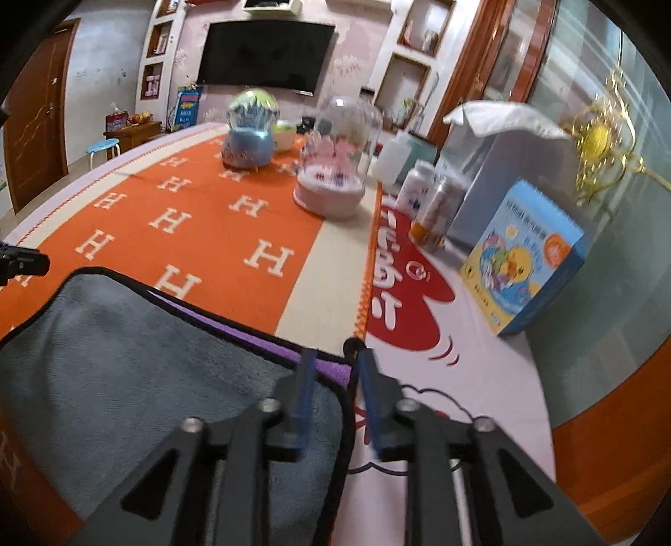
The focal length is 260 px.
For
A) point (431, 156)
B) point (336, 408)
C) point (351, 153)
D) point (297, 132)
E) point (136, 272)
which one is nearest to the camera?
point (336, 408)

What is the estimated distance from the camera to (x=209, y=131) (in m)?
0.58

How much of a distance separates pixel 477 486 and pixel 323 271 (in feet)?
0.81

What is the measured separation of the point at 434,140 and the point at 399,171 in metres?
0.91

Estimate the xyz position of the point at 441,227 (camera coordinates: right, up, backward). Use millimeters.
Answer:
(156, 91, -354)

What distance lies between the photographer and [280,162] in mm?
482

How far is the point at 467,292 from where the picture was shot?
33.2cm

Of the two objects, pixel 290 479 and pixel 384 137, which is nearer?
pixel 290 479

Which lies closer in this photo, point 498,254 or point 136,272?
point 136,272

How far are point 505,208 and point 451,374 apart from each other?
0.23 m

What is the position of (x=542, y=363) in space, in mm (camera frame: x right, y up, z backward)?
(380, -138, -347)

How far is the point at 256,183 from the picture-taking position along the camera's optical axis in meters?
0.39

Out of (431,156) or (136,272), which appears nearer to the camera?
(136,272)

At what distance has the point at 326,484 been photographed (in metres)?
0.12

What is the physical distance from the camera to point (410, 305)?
0.912 ft

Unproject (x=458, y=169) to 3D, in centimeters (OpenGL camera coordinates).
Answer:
(22.2, 21.8, -39.5)

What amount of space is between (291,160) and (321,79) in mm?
1621

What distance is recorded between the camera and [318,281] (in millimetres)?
264

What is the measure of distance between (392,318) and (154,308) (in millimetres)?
225

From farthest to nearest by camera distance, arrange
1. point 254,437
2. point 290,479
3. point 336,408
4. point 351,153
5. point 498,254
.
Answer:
point 351,153 > point 498,254 > point 336,408 > point 290,479 > point 254,437

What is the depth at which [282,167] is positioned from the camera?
1.523 ft

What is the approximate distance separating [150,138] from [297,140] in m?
2.00

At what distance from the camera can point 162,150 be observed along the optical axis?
16.90 inches
